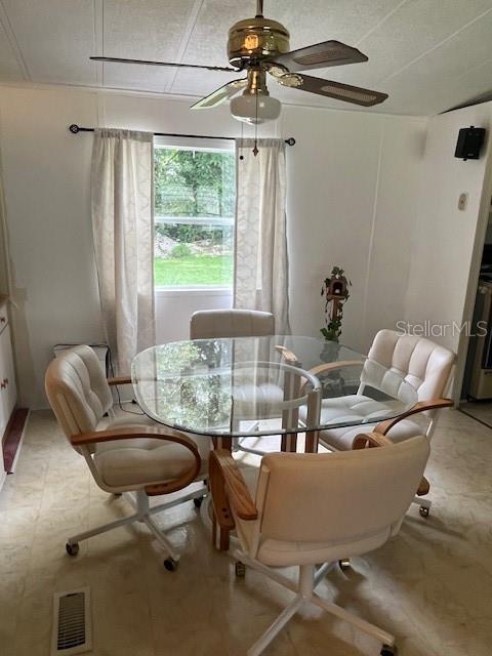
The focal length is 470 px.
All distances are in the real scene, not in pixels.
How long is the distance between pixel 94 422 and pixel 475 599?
5.75 ft

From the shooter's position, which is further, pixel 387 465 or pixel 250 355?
pixel 250 355

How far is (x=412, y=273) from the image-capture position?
13.9ft

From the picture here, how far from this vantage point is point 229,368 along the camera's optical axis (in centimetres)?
262

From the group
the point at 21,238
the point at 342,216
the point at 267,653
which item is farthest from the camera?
the point at 342,216

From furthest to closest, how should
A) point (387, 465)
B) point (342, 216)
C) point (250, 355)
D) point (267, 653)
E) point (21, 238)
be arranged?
point (342, 216), point (21, 238), point (250, 355), point (267, 653), point (387, 465)

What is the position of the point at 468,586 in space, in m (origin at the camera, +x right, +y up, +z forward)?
(0.95, -1.10, 2.02)

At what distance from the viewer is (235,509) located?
1517 millimetres

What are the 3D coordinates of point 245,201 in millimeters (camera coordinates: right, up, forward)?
(-4, 974, 3639)

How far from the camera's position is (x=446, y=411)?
12.5 ft

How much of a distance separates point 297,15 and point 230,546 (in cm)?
254

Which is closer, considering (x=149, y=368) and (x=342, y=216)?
(x=149, y=368)

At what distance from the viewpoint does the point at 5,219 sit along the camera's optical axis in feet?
10.8

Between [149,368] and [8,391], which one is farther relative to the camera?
[8,391]

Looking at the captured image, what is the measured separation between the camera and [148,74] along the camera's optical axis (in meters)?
2.99

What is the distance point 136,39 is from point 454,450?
3149 mm

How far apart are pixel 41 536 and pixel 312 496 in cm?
157

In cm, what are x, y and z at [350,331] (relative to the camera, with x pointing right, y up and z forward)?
(94, -3, 427)

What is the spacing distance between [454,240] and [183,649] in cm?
332

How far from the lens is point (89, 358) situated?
2.24 metres

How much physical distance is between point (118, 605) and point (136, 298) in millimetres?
2161

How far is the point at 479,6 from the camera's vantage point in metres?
2.25
